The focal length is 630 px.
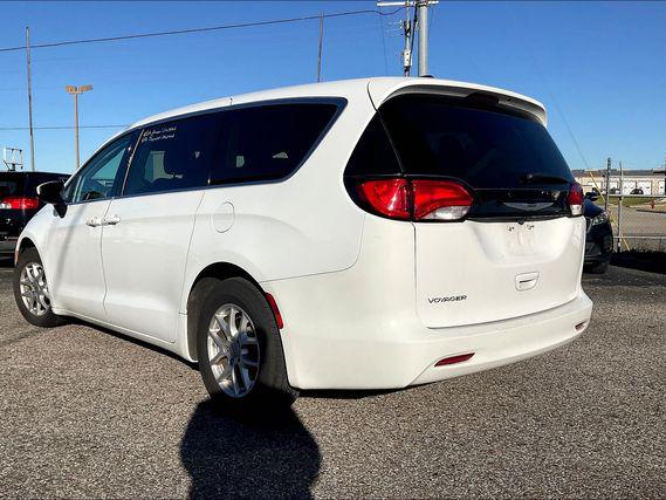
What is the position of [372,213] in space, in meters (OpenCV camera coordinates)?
(0.18, -0.17, 2.90)

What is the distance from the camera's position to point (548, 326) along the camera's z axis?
3407 millimetres

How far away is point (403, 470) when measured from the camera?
2.96 metres

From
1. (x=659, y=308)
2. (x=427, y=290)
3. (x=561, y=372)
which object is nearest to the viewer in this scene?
(x=427, y=290)

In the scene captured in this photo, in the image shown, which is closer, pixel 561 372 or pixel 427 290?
pixel 427 290

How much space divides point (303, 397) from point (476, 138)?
189cm

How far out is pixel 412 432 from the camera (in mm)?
3411

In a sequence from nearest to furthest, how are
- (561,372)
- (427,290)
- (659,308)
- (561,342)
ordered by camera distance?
(427,290) → (561,342) → (561,372) → (659,308)

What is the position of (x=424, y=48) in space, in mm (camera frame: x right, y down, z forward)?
(2647, -5843, 18270)

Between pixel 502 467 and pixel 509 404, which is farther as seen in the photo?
pixel 509 404

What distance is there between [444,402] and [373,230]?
5.00 ft

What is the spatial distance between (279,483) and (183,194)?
1.92 metres

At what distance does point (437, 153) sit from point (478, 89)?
0.63 metres

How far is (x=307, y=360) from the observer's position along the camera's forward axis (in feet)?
10.2

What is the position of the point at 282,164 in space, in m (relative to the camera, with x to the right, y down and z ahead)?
(-0.27, -0.46, 3.36)

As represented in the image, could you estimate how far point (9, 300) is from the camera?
24.7ft

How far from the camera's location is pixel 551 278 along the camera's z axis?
3518mm

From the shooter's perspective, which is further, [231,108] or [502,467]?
[231,108]

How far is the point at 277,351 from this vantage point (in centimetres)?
321

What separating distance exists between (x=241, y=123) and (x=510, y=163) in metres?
1.58

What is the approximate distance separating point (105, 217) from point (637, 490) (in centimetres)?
374

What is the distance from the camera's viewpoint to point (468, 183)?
3100 mm

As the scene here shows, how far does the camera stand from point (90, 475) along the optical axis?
2856 mm
